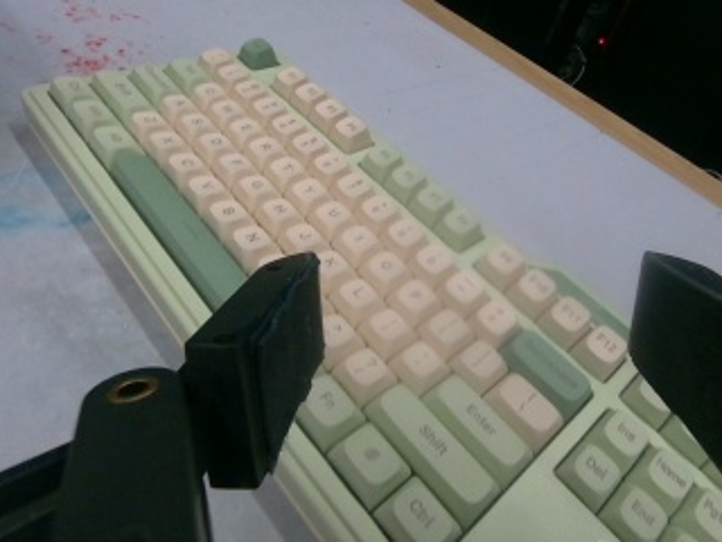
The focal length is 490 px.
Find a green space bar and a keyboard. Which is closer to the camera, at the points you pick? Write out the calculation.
Green space bar: at (195, 249), depth ≈ 19.3 cm
Keyboard: at (483, 430), depth ≈ 16.8 cm
Compare the depths: 16.8 < 19.3
Closer: keyboard
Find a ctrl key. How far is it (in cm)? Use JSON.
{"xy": [414, 518], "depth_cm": 14.5}
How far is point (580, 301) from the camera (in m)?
0.224
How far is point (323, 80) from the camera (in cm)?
37.1
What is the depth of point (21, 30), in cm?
31.1
